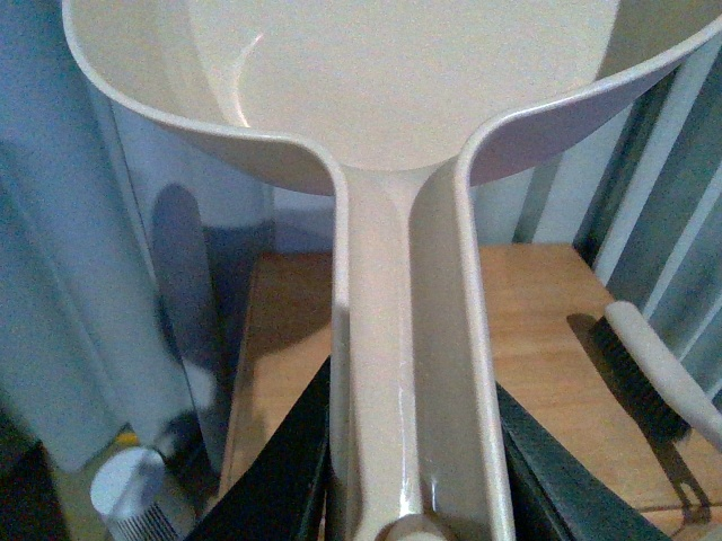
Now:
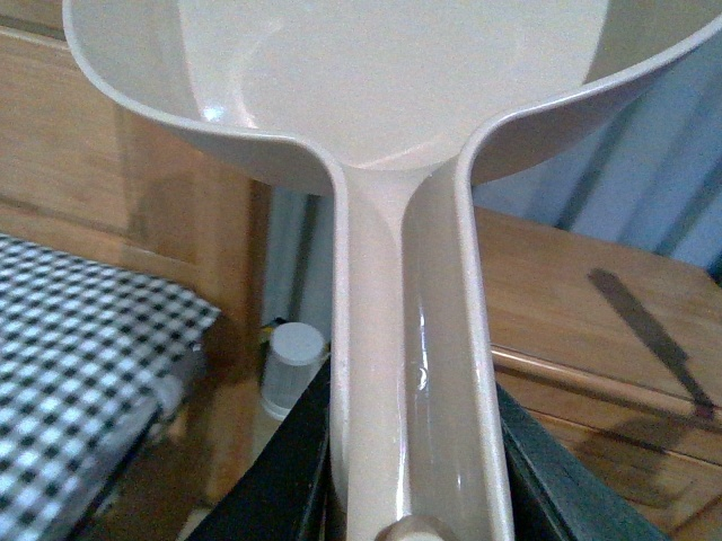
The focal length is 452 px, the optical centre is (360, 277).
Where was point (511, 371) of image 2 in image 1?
hidden
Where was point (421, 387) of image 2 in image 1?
moved
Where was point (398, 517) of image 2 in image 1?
moved
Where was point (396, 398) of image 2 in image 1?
moved
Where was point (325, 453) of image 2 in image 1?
on the gripper
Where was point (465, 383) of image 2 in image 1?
on the gripper
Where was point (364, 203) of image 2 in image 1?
moved
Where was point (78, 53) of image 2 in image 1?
moved
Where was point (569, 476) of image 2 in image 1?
on the gripper
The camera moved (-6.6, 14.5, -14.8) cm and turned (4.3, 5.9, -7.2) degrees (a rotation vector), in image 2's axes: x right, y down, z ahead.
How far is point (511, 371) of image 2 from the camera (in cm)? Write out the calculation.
Same point in image 1: hidden, so can't triangulate
Estimated depth ≈ 53.6 cm
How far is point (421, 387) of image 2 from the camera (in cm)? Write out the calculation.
Same point in image 1: it moved, so can't triangulate
Estimated depth ≈ 8.9 cm
